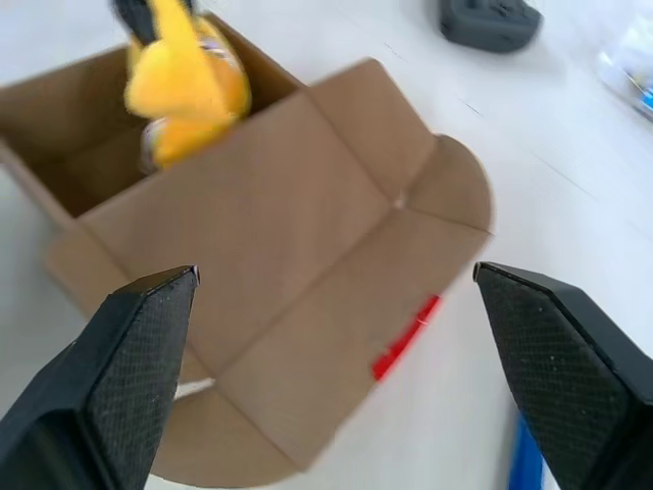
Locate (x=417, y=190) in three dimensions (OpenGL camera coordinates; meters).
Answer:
(0.064, 0.036, -0.264)

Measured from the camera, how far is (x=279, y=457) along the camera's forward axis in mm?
164

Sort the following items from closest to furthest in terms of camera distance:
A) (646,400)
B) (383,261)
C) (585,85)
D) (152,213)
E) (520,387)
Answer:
(646,400)
(520,387)
(152,213)
(383,261)
(585,85)

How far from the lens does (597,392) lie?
6.1 cm

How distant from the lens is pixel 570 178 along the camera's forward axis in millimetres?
322

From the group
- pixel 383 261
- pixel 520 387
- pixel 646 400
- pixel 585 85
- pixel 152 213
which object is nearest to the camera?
pixel 646 400

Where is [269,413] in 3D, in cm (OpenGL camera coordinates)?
(-2.2, -7.4, -17.6)

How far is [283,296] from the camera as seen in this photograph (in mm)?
208

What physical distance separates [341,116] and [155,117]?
0.336ft

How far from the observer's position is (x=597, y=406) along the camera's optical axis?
0.061 m

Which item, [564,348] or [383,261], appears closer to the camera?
[564,348]

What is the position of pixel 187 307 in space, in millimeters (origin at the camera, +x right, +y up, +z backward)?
(-31, -15, -95)

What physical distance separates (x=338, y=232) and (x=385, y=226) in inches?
1.43

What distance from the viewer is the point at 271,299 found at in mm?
204

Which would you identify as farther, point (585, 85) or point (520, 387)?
point (585, 85)

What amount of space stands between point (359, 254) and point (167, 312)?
6.50 inches

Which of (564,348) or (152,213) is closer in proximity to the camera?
(564,348)

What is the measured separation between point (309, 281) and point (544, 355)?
0.153 meters

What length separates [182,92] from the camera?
0.630ft

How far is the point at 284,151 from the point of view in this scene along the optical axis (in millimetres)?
217

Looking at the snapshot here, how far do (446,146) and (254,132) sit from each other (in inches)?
5.15

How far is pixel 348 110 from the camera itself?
24.0 cm

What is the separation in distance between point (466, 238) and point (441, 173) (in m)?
0.049
